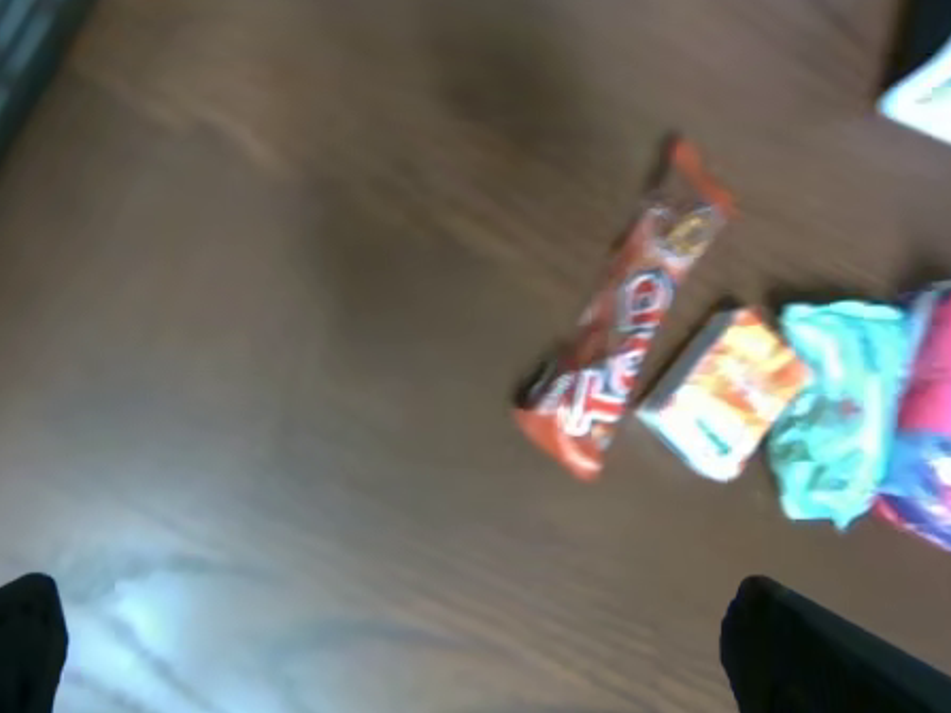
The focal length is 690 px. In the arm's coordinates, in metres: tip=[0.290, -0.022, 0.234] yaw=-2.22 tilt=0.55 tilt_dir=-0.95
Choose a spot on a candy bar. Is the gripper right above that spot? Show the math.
Candy bar: pixel (626, 305)
Spot straight below the gripper: (298, 472)
Gap right in the picture ≈ 0.158 m
Gap up in the picture ≈ 0.085 m
Picture right, in the arm's axes = (cos(yaw), sin(yaw)) = (cos(-2.22), sin(-2.22)) = (-0.605, -0.797)
Picture up, in the arm's axes = (-sin(yaw), cos(yaw)) = (0.797, -0.605)
Move = gap right × picture right + gap up × picture up = 0.158 × (-0.605, -0.797) + 0.085 × (0.797, -0.605) = (-0.028, -0.177) m
New position = tip + move = (0.290, -0.022) + (-0.028, -0.177) = (0.262, -0.199) m
Distance to move = √((-0.028)² + (-0.177)²) = 0.179 m
Lined up (within 0.02 m)? 0.179 ≥ 0.02, so no
